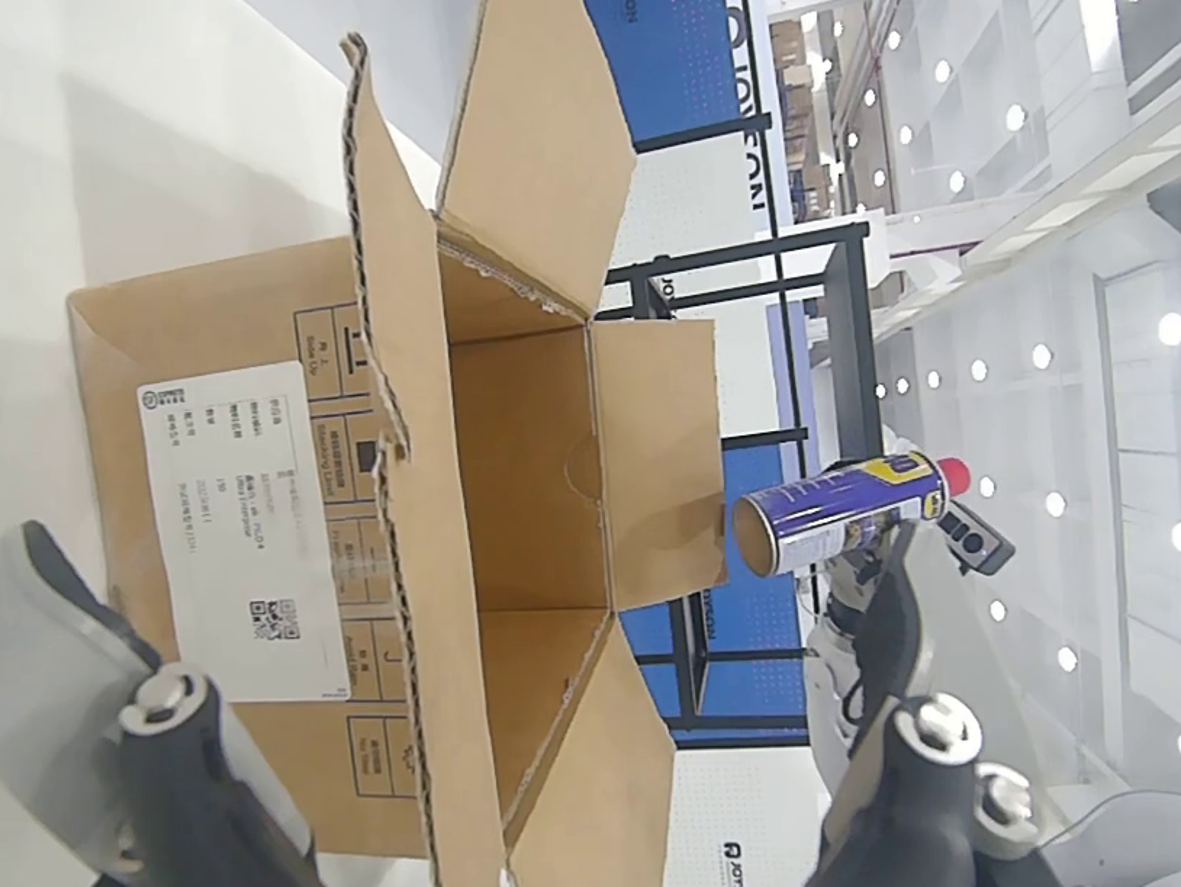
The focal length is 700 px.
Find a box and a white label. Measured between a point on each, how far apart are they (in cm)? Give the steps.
Box: at (391, 489), depth ~ 11.7 cm
White label: at (229, 447), depth ~ 26.3 cm
Difference across the image ~ 9.9 cm
Depth difference = 26.3 - 11.7 = 14.6 cm
Straight-line distance = sqrt(difference across the image**2 + depth difference**2) = sqrt(9.9**2 + 14.6**2) = 17.6 cm
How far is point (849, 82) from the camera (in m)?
5.009
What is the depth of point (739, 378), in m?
3.201
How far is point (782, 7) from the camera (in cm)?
477.2
